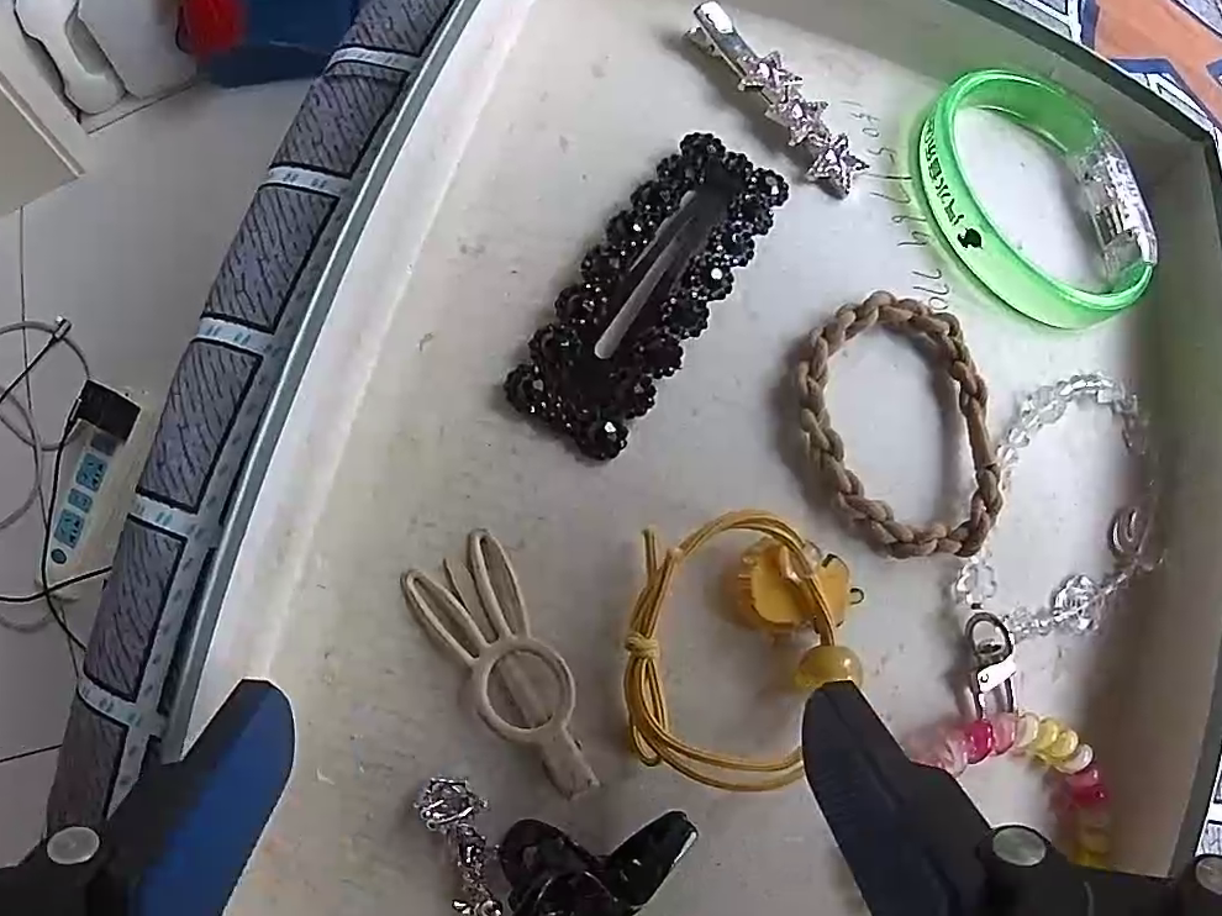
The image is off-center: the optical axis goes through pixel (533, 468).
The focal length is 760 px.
Query: Where would the silver charm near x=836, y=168 be in the camera's coordinate system (x right, y down, z forward)? Give x, y, z in inches.
Result: 2.8, -3.1, 6.6
Query: With the camera at the origin and axes x right, y down, z forward, what are the coordinates of the black beaded clip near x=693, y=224 in inches?
Result: 1.3, -2.3, 6.3
